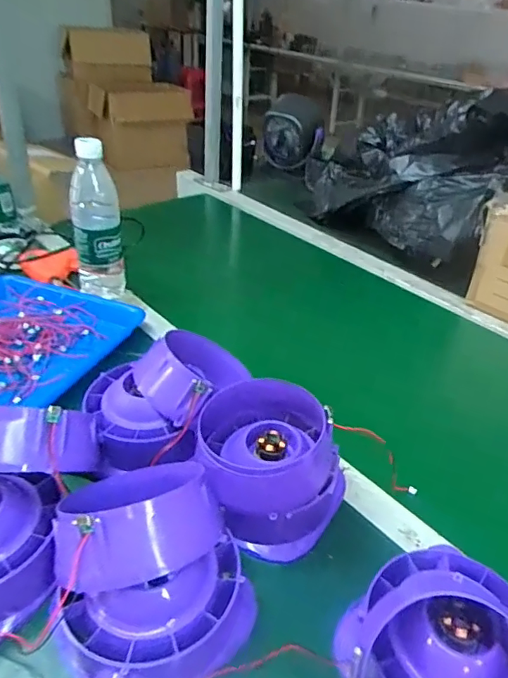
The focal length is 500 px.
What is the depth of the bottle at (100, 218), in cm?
72.1
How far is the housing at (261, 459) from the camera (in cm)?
48.2
